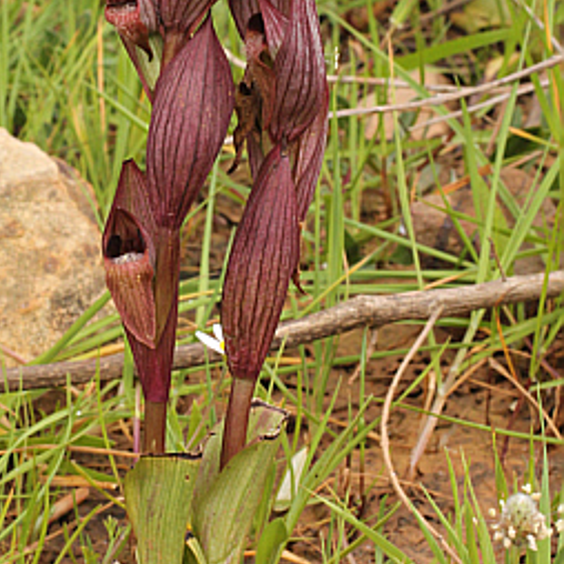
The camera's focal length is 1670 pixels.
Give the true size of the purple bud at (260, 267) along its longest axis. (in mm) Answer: 54
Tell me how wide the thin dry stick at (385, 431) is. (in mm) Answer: 2
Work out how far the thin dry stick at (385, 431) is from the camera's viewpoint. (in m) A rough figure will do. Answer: 0.49
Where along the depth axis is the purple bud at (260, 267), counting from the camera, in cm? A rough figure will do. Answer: 39
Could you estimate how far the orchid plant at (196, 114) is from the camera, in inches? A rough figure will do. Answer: 15
